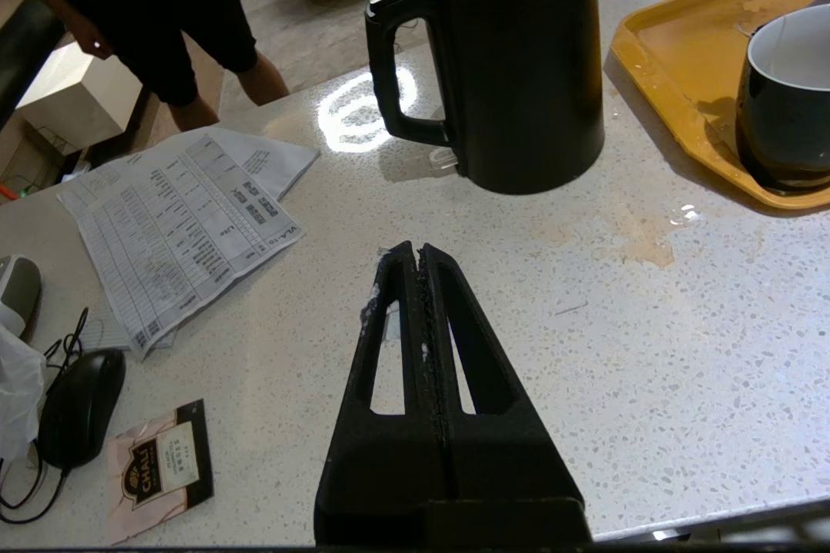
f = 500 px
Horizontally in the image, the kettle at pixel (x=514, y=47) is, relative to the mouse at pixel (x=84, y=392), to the right.
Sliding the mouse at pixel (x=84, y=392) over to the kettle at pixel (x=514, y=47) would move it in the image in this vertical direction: up.
